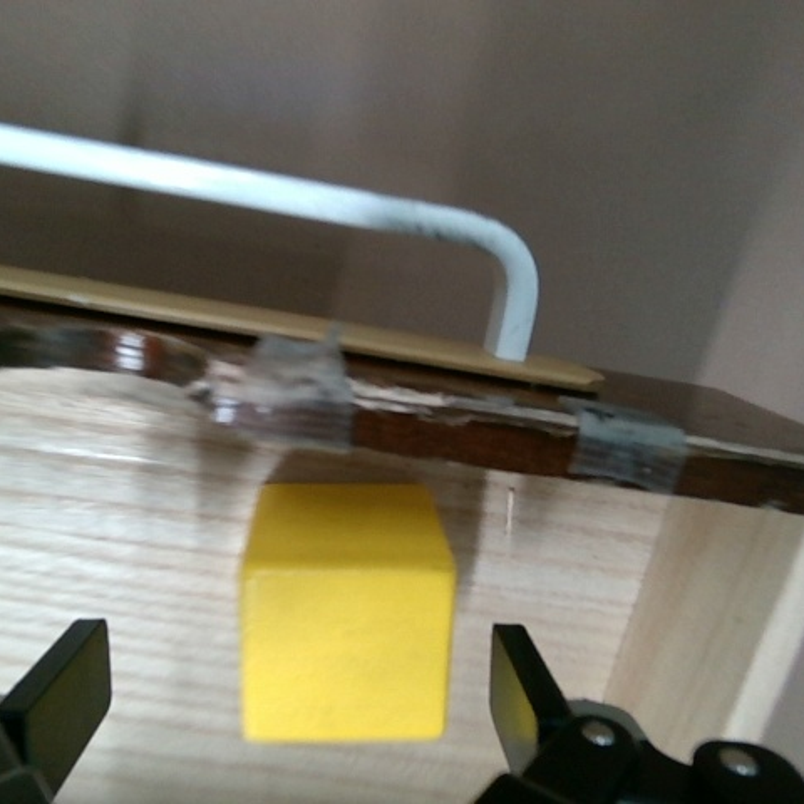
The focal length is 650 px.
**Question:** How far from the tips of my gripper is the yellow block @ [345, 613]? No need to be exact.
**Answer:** It's 1 in.

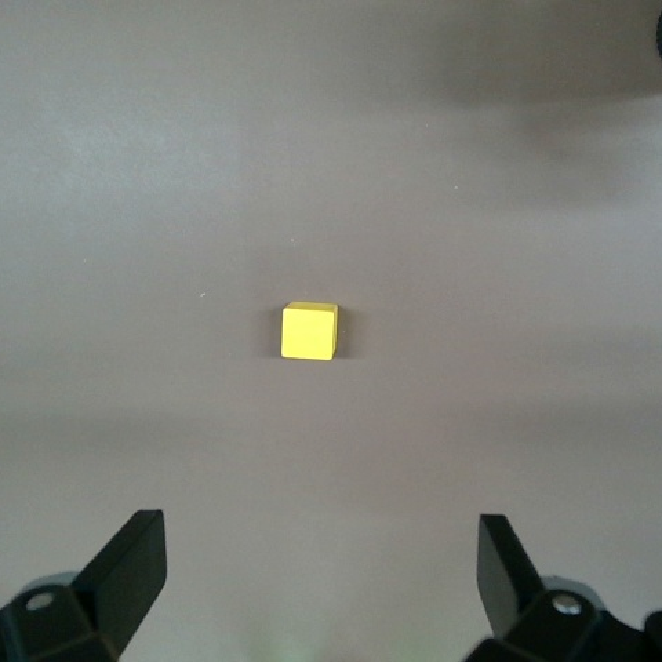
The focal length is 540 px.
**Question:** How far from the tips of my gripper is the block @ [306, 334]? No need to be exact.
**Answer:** It's 14 in.

